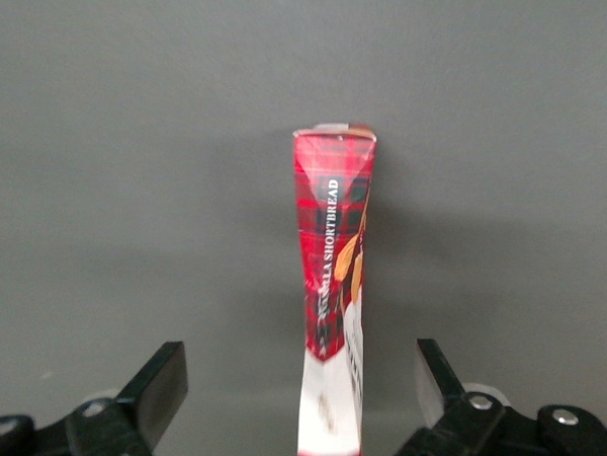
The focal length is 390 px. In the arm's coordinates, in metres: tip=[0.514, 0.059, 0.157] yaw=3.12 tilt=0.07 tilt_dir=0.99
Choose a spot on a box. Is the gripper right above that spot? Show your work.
Box: pixel (336, 263)
Spot straight below the gripper: (306, 297)
Gap right in the picture ≈ 0.017 m
Gap up in the picture ≈ 0.019 m
Picture right, in the arm's axes = (cos(yaw), sin(yaw)) = (cos(3.12), sin(3.12)) = (-1.000, 0.022)
Picture up, in the arm's axes = (-sin(yaw), cos(yaw)) = (-0.022, -1.000)
Move = gap right × picture right + gap up × picture up = 0.017 × (-1.000, 0.022) + 0.019 × (-0.022, -1.000) = (-0.017, -0.019) m
Goal = tip + move = (0.514, 0.059) + (-0.017, -0.019) = (0.497, 0.040) m
Distance to move = √((-0.017)² + (-0.019)²) = 0.025 m
Lined up (within 0.02 m)? 0.025 ≥ 0.02, so no
